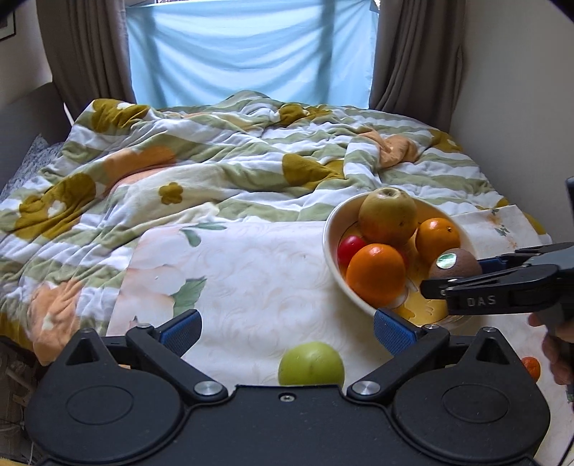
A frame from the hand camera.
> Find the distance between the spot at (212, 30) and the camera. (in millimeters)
About 948mm.
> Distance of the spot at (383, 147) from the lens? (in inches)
About 30.9in.
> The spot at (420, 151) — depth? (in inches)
About 32.7in.
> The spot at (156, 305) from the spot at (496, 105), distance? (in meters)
About 1.304m.
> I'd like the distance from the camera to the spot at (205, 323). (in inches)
About 9.5in.
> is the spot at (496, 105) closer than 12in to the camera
No.
